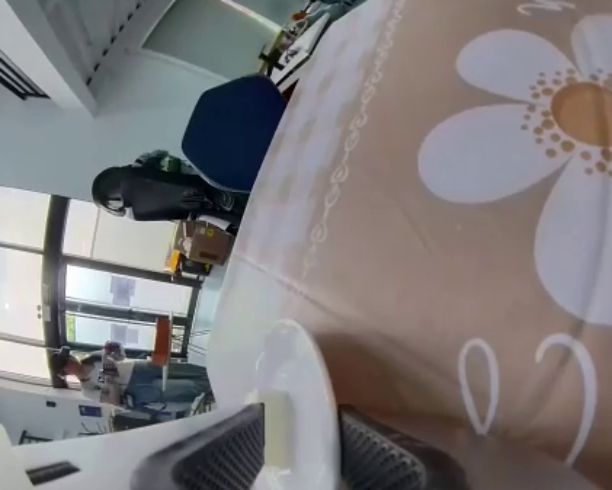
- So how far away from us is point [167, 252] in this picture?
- In this image, the depth of point [167, 252] is roughly 317 cm.
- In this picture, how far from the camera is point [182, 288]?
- The camera sees point [182, 288] at a depth of 335 cm.
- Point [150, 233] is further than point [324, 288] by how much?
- The additional distance from the camera to point [150, 233], beyond point [324, 288], is 285 cm.
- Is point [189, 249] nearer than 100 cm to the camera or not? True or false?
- false
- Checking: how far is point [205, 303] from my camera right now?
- Point [205, 303] sits 300 cm from the camera.
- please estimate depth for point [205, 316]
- The range from the camera to point [205, 316] is 288 cm.
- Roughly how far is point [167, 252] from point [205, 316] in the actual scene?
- Straight-line distance, point [167, 252] to point [205, 316]: 121 cm.
